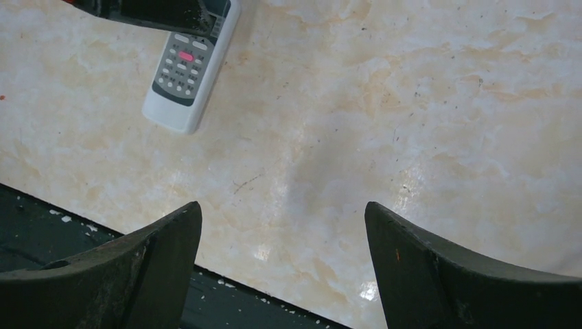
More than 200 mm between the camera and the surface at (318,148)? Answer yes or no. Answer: yes
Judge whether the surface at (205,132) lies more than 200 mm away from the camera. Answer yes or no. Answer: yes
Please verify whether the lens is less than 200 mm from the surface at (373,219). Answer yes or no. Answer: yes
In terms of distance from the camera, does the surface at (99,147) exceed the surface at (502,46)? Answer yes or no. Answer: yes
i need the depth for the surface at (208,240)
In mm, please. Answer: 294 mm
